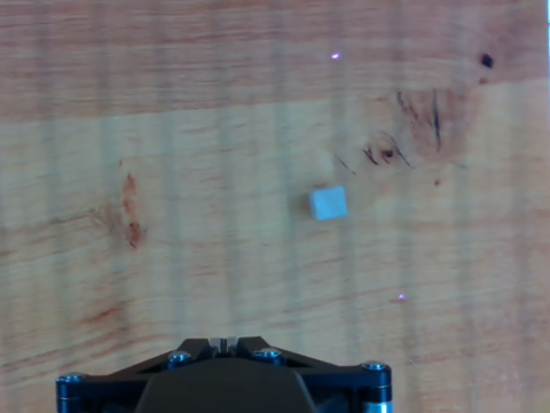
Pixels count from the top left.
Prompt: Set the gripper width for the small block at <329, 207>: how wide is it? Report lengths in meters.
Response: 0.02 meters.

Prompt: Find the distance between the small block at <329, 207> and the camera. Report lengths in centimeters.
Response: 34 centimeters.

